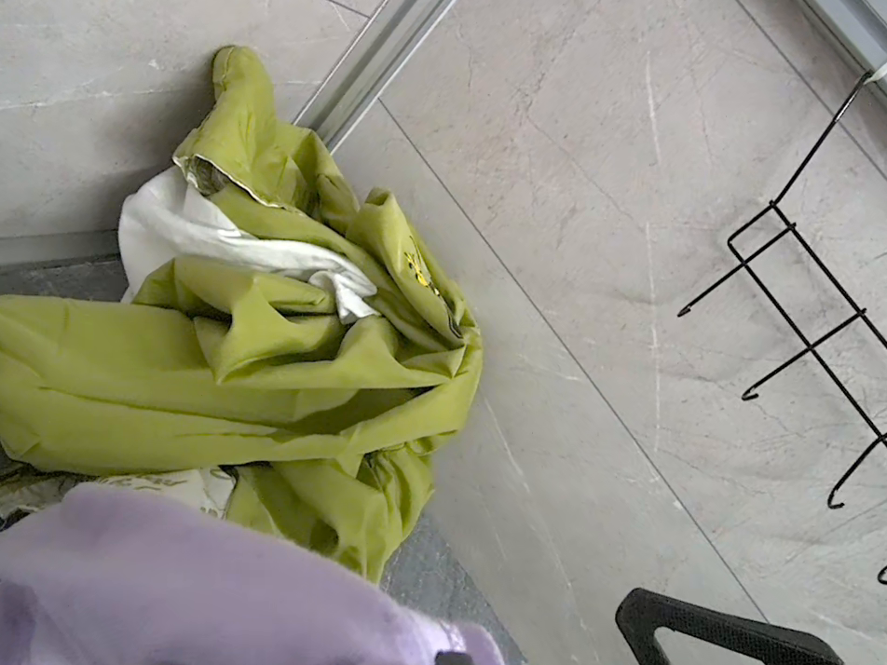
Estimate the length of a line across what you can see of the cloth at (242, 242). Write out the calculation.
Actual size ≈ 15.4 cm
Endpoints: (118, 230), (334, 251)
Size in the image = √((334 − 118)² + (251 − 230)²) = 217 px
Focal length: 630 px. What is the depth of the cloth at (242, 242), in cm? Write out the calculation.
Distance = focal length × actual size ÷ size in the image = 630 × 15.4 ÷ 217 = 44.7 cm
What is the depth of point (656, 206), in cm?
50.2
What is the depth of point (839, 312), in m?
0.461
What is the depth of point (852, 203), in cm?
44.5
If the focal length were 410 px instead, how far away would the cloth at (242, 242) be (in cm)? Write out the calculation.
Distance = focal length × actual size ÷ size in the image = 410 × 15.4 ÷ 217 = 29.1 cm
